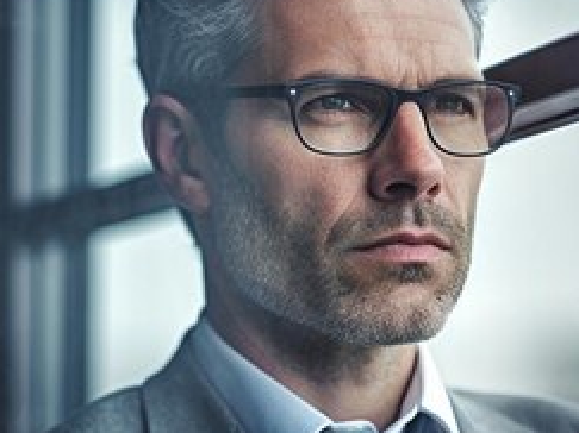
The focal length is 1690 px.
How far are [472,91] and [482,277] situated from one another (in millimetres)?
135

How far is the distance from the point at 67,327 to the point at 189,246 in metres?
0.18

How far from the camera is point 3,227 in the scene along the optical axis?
157 cm

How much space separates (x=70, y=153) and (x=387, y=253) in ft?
1.27

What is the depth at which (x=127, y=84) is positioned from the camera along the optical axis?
145 centimetres

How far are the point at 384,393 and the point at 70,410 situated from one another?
31 cm

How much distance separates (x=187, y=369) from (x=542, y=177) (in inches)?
13.1

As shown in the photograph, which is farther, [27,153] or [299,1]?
[27,153]

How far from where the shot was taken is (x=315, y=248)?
1.26 meters

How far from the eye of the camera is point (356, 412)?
1.28m

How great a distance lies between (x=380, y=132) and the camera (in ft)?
4.05

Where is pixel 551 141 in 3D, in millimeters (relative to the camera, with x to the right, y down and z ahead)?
(186, -53, 1222)

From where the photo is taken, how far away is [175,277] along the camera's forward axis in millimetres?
1389

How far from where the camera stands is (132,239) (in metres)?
1.44

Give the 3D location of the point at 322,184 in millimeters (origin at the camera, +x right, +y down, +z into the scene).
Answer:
(24, -24, 1255)

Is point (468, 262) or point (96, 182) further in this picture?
point (96, 182)

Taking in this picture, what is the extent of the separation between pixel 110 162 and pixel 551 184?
0.42 meters

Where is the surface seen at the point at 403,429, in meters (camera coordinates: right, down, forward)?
(0.09, 0.16, 1.28)

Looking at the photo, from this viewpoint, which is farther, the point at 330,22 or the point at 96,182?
the point at 96,182

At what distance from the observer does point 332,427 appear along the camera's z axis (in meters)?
1.28

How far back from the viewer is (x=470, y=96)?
1241mm
